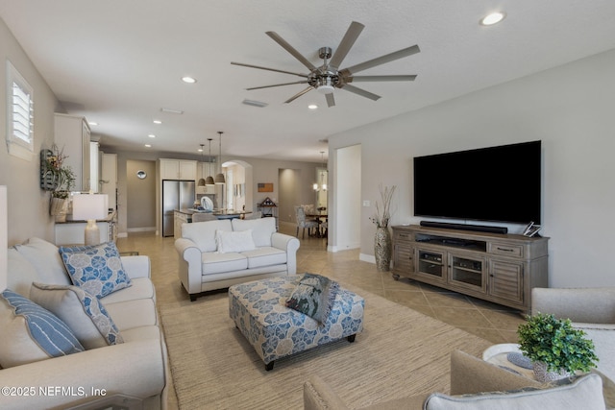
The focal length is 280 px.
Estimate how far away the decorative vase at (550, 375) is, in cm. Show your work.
Opposite edges: (532, 362), (570, 375)
Actual span: about 16.8 cm
Span in the image = sqrt((570 - 532)^2 + (375 - 362)^2) = 40 px
Depth = focal length * actual span / span in the image = 280 * 16.8 / 40 = 117.6 cm
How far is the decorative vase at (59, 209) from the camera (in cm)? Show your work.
Opposite edges: (58, 197), (58, 222)
Actual span: about 31.3 cm
Span in the image = 222 - 197 = 25 px
Depth = focal length * actual span / span in the image = 280 * 31.3 / 25 = 350.6 cm
